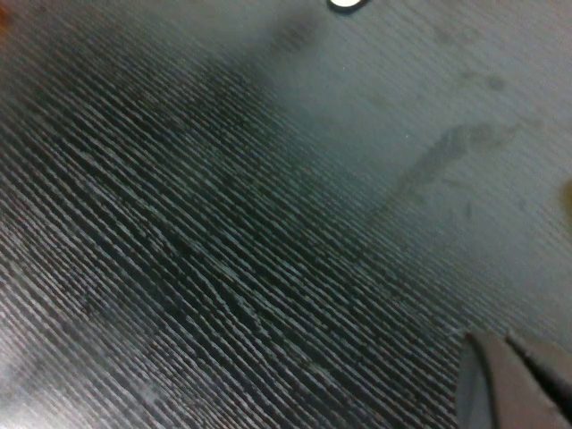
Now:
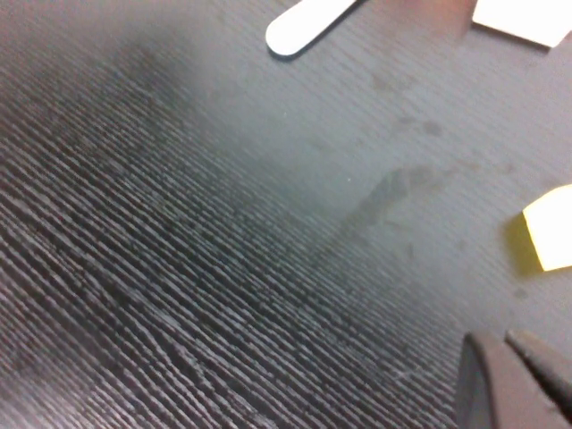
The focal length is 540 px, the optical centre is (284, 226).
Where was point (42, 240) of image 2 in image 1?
[108, 192]
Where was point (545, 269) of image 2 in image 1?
out of view
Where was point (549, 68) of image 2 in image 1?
out of view
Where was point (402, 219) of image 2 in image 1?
[461, 177]
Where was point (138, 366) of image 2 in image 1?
[199, 314]
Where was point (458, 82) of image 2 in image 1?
[523, 36]
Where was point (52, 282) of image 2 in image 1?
[118, 232]
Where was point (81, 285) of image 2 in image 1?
[146, 235]
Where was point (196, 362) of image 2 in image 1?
[253, 312]
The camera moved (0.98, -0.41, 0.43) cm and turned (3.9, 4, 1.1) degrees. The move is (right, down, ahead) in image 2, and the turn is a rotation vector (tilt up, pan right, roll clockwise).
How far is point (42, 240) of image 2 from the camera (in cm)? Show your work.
In image 1: (108, 192)
Lens distortion: small
With the camera's turn undone = (108, 192) rotated by (-3.9, -4, -1.1) degrees = (65, 232)
Parallax in x = 65 - 42 = 23 px
Pixels from centre = 65 - 284 = -219 px
Depth = (focal length * move right - pixels from centre * move ahead) / parallax = (540 * 0.98 - (-219) * 0.43) / 23 = (529.2 - (-94.17)) / 23 = 623.37 / 23 = 27.1 cm
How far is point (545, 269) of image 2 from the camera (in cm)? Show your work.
In image 1: out of view, so can't triangulate
Estimated depth: about 29.0 cm
